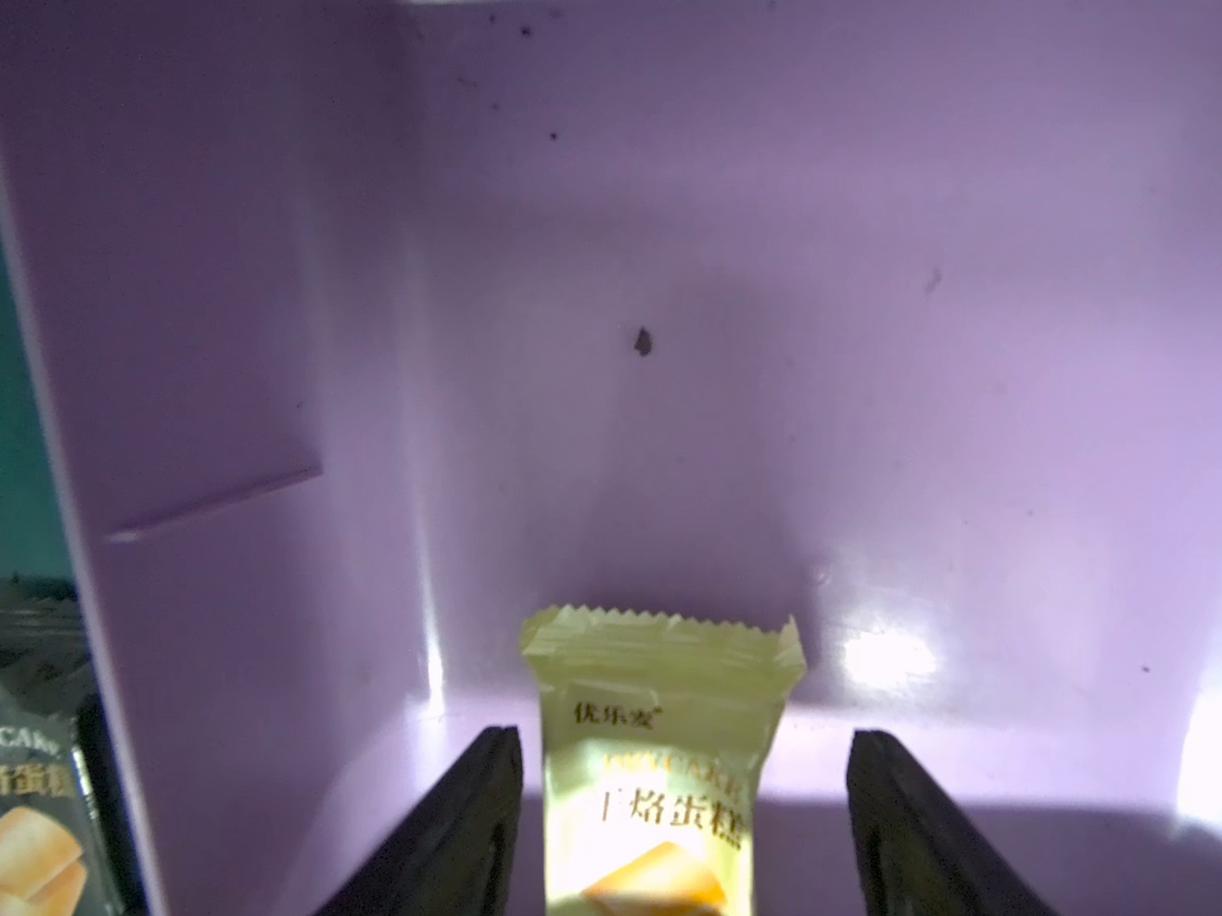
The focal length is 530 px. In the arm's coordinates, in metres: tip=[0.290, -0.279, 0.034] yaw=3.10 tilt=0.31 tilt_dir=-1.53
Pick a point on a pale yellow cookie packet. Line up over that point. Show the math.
Pale yellow cookie packet: at (656, 743)
Spot straight below the gripper: (688, 752)
Gap right in the image ~ -0.006 m
Gap up in the image ~ 0.002 m
Image right, in the arm's axes = (cos(yaw), sin(yaw)) = (cos(3.10), sin(3.10)) = (-0.999, 0.042)
Image up, in the arm's axes = (-sin(yaw), cos(yaw)) = (-0.042, -0.999)
Move = gap right * image right + gap up * image up = -0.006 * (-0.999, 0.042) + 0.002 * (-0.042, -0.999) = (0.006, -0.002) m
Target = tip + move = (0.290, -0.279) + (0.006, -0.002) = (0.296, -0.281) m
Length of the move = sqrt(0.006**2 + (-0.002)**2) = 0.006 m
Already lined up (within 0.02 m)? 0.006 < 0.02, so yes
